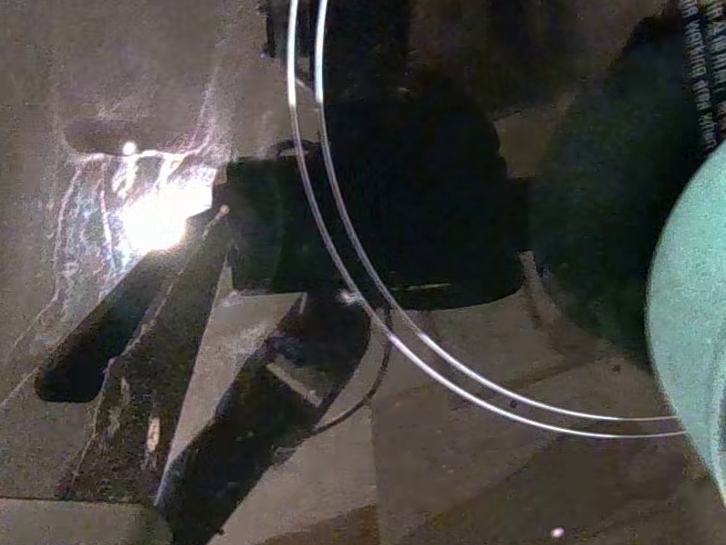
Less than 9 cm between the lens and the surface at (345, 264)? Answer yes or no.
no
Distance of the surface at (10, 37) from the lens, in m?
0.117
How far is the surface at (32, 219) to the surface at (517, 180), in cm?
10.7
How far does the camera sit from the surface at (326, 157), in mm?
129
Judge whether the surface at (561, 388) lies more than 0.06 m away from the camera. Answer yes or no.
yes
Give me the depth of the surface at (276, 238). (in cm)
13.6
